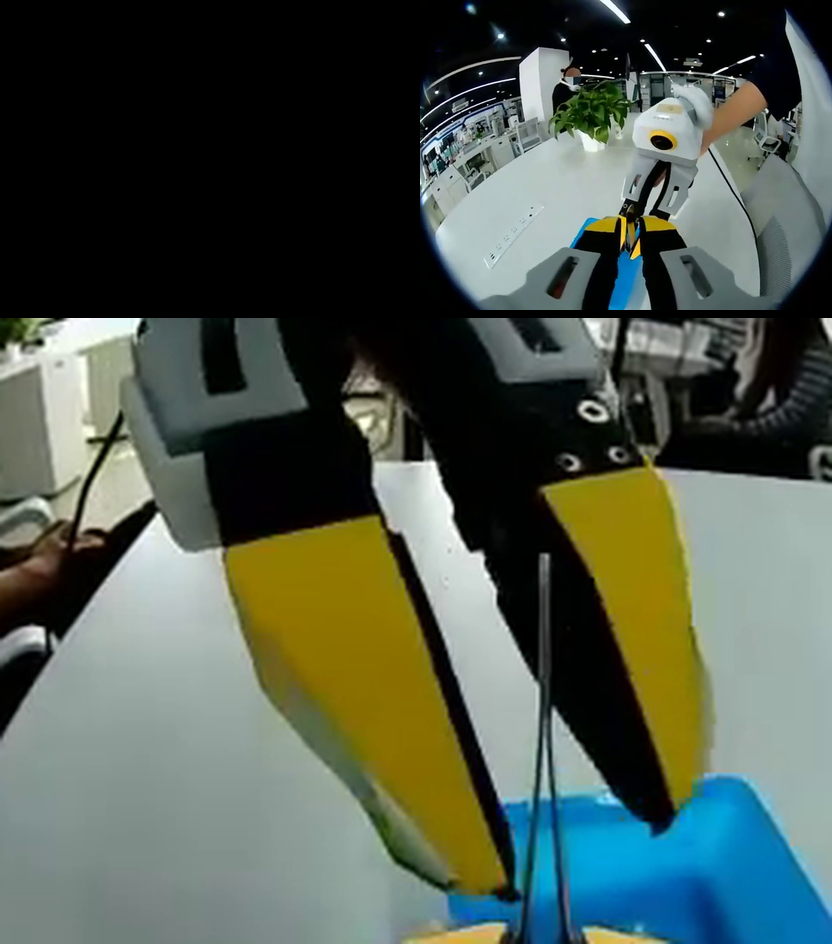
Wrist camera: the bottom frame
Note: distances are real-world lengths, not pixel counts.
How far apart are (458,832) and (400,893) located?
189 millimetres

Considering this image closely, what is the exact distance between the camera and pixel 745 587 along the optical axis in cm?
46.9

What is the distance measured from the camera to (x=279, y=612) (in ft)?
0.269

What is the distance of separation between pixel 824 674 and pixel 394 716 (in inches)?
15.48

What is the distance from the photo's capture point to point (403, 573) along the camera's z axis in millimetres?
85

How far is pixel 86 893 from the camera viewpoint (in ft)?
0.797

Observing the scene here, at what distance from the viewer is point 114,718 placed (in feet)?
1.128

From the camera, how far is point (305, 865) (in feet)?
0.858

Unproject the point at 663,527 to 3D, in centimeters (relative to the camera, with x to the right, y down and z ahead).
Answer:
(3.9, -1.7, 9.6)

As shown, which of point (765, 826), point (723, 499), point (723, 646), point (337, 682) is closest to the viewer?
point (337, 682)

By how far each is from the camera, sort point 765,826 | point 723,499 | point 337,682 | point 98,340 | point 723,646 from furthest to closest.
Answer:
point 98,340, point 723,499, point 723,646, point 765,826, point 337,682

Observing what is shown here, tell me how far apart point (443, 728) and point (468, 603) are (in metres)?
0.374

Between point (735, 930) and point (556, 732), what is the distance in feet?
0.475

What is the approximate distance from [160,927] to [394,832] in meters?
0.205

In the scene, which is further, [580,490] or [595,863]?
[595,863]

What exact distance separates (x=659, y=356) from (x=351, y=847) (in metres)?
2.132

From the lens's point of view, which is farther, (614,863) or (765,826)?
(614,863)

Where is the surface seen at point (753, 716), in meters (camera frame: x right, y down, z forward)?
(0.193, 0.050, 0.332)

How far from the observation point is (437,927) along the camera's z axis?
23.4 centimetres

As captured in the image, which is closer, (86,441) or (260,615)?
(260,615)

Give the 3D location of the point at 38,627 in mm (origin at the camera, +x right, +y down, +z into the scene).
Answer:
(-481, -5, 712)

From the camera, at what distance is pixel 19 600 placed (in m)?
0.754

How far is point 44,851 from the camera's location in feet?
0.854
